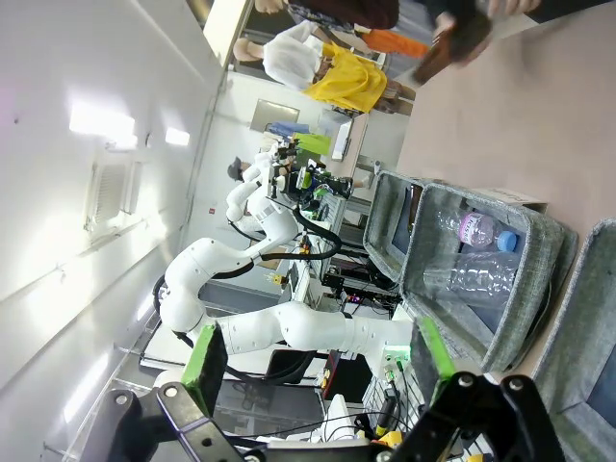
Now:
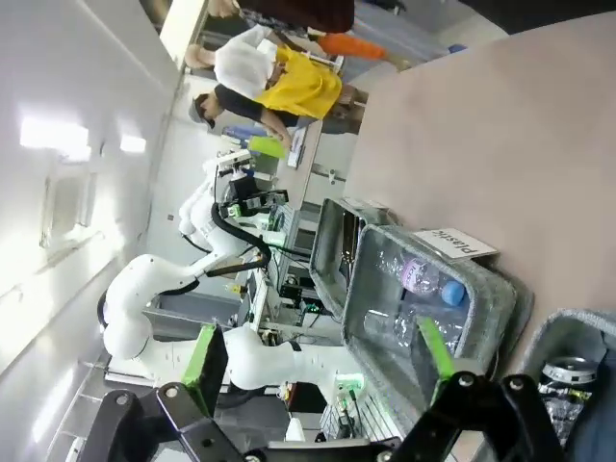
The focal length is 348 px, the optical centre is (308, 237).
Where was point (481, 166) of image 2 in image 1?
[527, 133]
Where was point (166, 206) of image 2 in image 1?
[208, 199]
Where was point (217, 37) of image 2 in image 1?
[259, 34]
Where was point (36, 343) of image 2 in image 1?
[77, 322]
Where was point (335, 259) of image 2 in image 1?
[388, 233]
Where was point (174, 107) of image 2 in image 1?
[217, 103]
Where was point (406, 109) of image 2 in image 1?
[457, 91]
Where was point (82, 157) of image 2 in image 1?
[128, 145]
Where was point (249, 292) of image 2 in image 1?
[291, 282]
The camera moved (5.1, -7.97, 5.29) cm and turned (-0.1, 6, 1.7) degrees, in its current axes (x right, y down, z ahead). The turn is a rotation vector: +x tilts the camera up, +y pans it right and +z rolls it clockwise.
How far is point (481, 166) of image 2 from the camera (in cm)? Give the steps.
Same point in image 1: (527, 133)
Lens distortion: too large to triangulate
Estimated depth: about 46.8 cm
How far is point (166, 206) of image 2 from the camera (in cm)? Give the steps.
Same point in image 1: (208, 199)
Lens distortion: too large to triangulate
Estimated depth: about 527.9 cm
